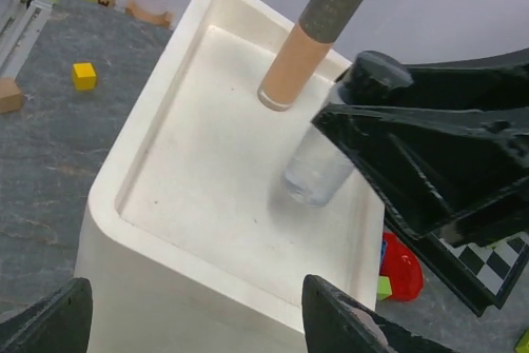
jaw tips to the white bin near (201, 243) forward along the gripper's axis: 10.0 cm
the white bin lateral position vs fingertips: right: 0.3 cm
